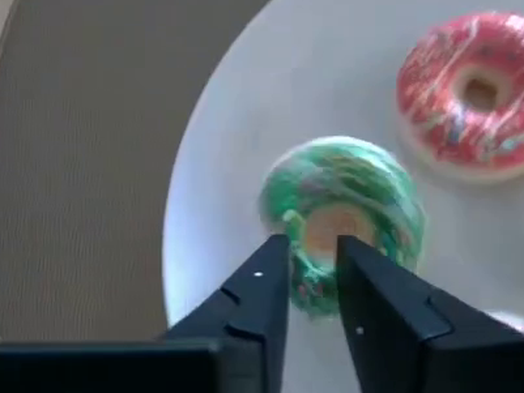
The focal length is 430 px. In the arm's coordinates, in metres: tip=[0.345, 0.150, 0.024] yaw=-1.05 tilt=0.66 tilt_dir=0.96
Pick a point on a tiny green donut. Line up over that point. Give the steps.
Tiny green donut: pixel (343, 209)
Where the gripper would land: (323, 250)
Error right in the picture: about 0.006 m
Error up in the picture: about 0.011 m
Picture right, in the arm's axes = (cos(yaw), sin(yaw)) = (cos(-1.05), sin(-1.05)) = (0.498, -0.867)
Picture up, in the arm's axes = (-sin(yaw), cos(yaw)) = (0.867, 0.498)
Move = error right * picture right + error up * picture up = 0.006 * (0.498, -0.867) + 0.011 * (0.867, 0.498) = (0.013, 0.000) m
Target = tip + move = (0.345, 0.150) + (0.013, 0.000) = (0.358, 0.150) m
Length of the move = sqrt(0.013^2 + 0.000^2) = 0.013 m
Lined up before the move (within 0.02 m)? 0.013 < 0.02, so yes
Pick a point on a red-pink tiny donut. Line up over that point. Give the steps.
Red-pink tiny donut: pixel (485, 73)
Where the gripper would land: (323, 250)
Error right in the picture: about 0.046 m
Error up in the picture: about 0.048 m
Picture right, in the arm's axes = (cos(yaw), sin(yaw)) = (cos(-1.05), sin(-1.05)) = (0.498, -0.867)
Picture up, in the arm's axes = (-sin(yaw), cos(yaw)) = (0.867, 0.498)
Move = error right * picture right + error up * picture up = 0.046 * (0.498, -0.867) + 0.048 * (0.867, 0.498) = (0.065, -0.016) m
Target = tip + move = (0.345, 0.150) + (0.065, -0.016) = (0.410, 0.134) m
Length of the move = sqrt(0.065^2 + (-0.016)^2) = 0.067 m
Lined up before the move (within 0.02 m)? 0.067 >= 0.02, so no
